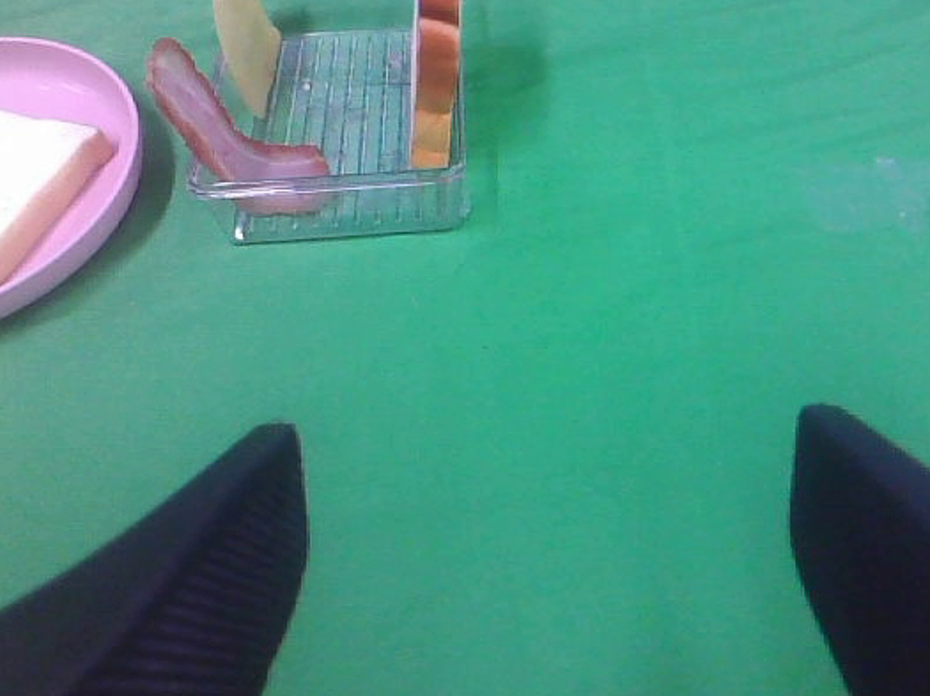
[INFO] gap fingertips the cheese at x=31, y=163 (cm): 43.6
[INFO] side offset the bacon strip at x=185, y=92 (cm): left: 16.1
[INFO] the bacon strip at x=185, y=92 depth value (cm): 42.5
